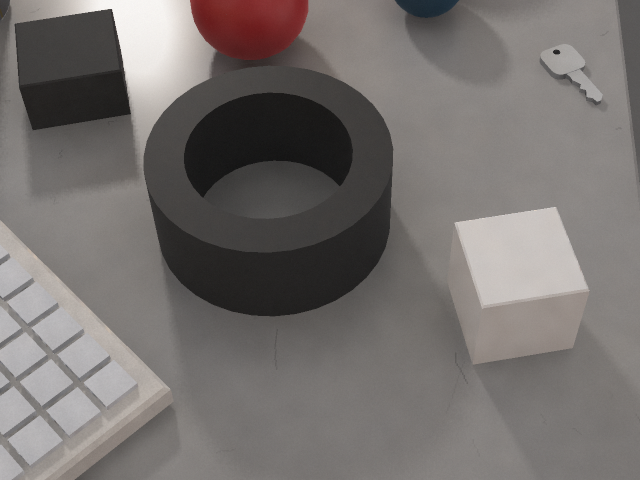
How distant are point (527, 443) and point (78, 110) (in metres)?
0.281

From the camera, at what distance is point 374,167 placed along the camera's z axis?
1.636 ft

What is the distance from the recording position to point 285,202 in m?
0.550

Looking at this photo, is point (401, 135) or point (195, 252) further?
point (401, 135)

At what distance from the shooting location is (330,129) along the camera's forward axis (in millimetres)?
531

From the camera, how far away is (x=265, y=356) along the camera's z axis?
49.6cm

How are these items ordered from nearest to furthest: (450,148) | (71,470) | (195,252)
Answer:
(71,470), (195,252), (450,148)

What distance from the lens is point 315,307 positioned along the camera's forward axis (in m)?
0.510

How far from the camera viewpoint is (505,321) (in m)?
0.467

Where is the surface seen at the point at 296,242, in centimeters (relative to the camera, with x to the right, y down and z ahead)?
(-1.0, 0.1, 47.4)

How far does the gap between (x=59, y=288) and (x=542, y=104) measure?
264 millimetres

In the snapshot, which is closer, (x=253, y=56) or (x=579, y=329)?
(x=579, y=329)

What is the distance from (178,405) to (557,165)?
0.733 feet

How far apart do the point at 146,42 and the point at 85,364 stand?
21.8 centimetres

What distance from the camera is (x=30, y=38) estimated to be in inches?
22.75

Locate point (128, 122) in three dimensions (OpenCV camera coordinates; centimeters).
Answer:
(-10.0, -6.1, 58.5)

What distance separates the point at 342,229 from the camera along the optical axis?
1.567 ft

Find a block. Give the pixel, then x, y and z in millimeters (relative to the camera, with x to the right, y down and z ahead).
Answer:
(71,69), at (-124, -85, 563)
